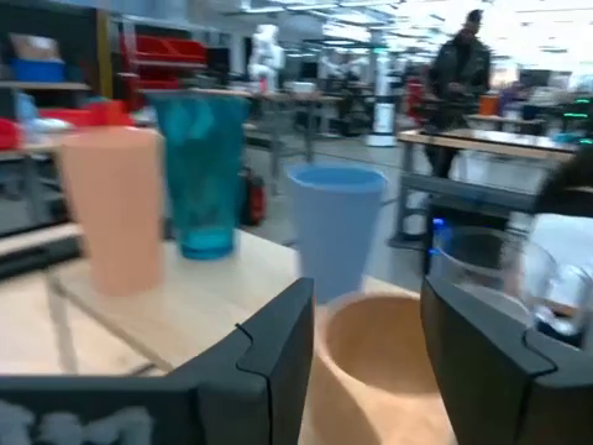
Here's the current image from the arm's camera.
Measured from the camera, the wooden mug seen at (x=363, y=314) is 218 mm away.
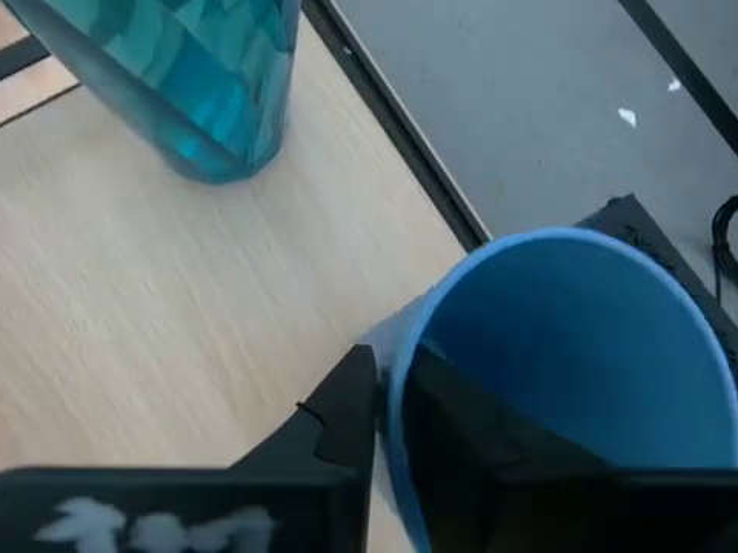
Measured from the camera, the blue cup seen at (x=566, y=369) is 144 mm away.
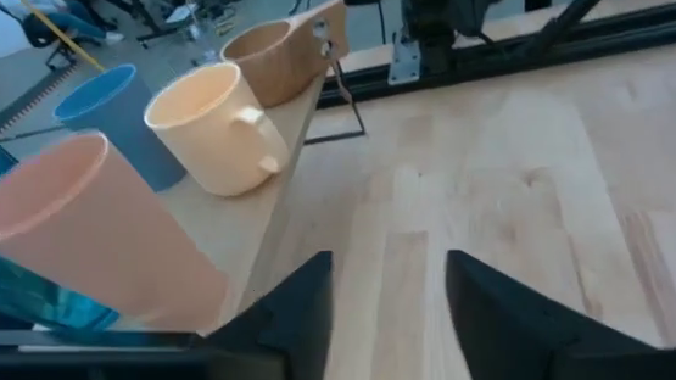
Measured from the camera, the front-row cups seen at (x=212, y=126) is 302 mm away.
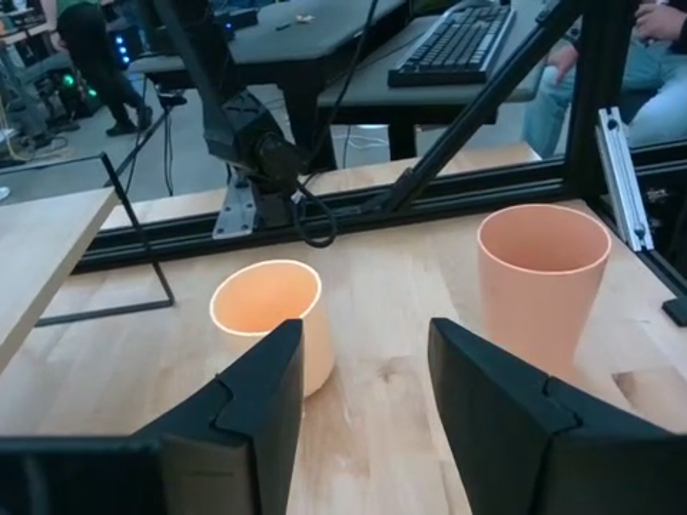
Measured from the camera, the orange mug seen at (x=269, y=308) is 389 mm away.
